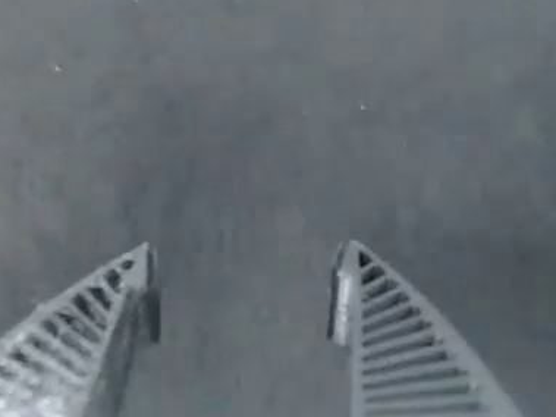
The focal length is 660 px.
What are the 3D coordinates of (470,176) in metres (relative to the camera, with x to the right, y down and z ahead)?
(0.061, -0.010, 0.222)

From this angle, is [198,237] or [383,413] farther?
[198,237]

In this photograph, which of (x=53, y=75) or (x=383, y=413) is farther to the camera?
(x=53, y=75)

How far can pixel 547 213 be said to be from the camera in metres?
0.22

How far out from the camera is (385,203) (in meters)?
0.22

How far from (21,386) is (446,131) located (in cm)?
17.2

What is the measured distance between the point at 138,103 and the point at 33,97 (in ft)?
0.14

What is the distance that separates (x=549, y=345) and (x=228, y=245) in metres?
0.10

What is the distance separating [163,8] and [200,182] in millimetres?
76

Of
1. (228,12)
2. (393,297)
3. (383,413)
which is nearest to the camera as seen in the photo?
(383,413)

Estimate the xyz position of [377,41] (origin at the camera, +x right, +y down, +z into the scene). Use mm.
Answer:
(36, -60, 241)

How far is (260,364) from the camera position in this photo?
0.20m

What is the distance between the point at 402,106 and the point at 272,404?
0.11 metres

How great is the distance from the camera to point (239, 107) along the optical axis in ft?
0.77

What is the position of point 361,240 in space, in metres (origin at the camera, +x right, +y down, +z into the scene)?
(0.026, 0.010, 0.216)

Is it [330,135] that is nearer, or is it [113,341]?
[113,341]

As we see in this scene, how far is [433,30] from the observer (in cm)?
24.1

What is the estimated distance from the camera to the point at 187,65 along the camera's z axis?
0.791 ft

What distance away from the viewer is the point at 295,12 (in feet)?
0.81

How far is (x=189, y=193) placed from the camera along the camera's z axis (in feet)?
0.73

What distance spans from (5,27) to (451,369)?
22.3 centimetres

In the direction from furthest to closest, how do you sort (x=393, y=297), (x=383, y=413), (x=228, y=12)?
(x=228, y=12) → (x=393, y=297) → (x=383, y=413)

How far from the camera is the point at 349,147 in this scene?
227 mm
